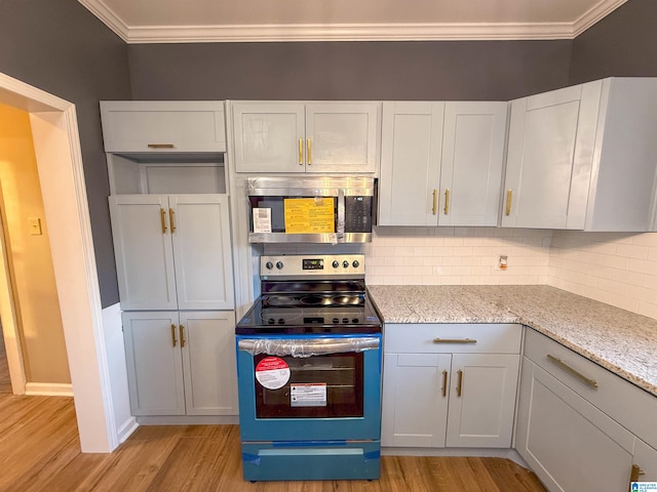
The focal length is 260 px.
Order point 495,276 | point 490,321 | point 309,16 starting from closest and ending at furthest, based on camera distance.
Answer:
point 490,321, point 309,16, point 495,276

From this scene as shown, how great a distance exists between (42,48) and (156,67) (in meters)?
0.70

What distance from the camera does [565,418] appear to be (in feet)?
4.10

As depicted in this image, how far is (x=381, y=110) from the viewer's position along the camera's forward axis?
166 centimetres

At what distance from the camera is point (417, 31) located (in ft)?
6.02

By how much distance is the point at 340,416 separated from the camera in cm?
146

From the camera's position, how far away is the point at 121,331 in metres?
1.77

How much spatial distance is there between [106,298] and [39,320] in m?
1.09

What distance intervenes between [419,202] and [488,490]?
5.56ft

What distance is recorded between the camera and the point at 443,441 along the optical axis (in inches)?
62.6

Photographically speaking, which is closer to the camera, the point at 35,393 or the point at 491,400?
the point at 491,400

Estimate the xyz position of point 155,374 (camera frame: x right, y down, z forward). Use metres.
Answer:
(-1.20, 0.89, 1.82)

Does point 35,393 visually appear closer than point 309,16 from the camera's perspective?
No

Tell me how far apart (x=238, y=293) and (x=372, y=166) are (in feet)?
4.01

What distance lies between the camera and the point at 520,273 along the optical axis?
2.09m

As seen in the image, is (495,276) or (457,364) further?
(495,276)

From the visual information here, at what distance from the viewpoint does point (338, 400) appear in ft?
4.80

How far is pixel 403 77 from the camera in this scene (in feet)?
6.30

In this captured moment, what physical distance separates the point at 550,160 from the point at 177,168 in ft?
8.14

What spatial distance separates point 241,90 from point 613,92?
220cm

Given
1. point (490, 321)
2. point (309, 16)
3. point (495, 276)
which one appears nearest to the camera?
point (490, 321)

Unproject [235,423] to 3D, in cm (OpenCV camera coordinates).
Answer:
(-68, 130, 192)

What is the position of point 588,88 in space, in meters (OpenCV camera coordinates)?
(1.35, -0.82, 1.37)
